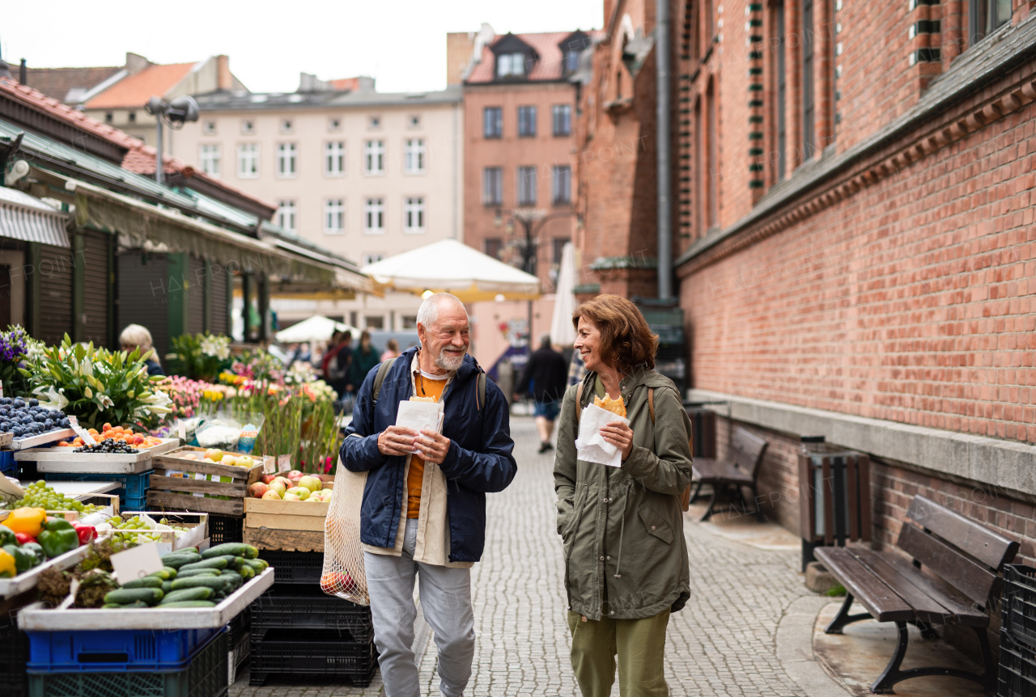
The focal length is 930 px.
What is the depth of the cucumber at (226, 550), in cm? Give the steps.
Endpoints: (202, 552), (258, 552)
Real span ≈ 22.9 cm
Span in the image = 258 − 202 = 56 px
Depth = focal length × real span / span in the image = 930 × 22.9 / 56 = 380.3 cm
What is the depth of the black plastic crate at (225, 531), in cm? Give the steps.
Endpoints: (208, 529), (242, 529)
Real span ≈ 18.5 cm
Span in the image = 242 − 208 = 34 px
Depth = focal length × real span / span in the image = 930 × 18.5 / 34 = 506.0 cm
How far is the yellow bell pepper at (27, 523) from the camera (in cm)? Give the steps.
Endpoints: (3, 521), (42, 520)
Real span ≈ 14.5 cm
Span in the image = √((42 − 3)² + (521 − 520)²) = 39 px
Depth = focal length × real span / span in the image = 930 × 14.5 / 39 = 345.8 cm
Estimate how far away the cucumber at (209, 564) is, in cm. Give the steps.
Endpoints: (178, 569), (233, 561)
Real span ≈ 20.9 cm
Span in the image = √((233 − 178)² + (569 − 561)²) = 56 px
Depth = focal length × real span / span in the image = 930 × 20.9 / 56 = 347.1 cm
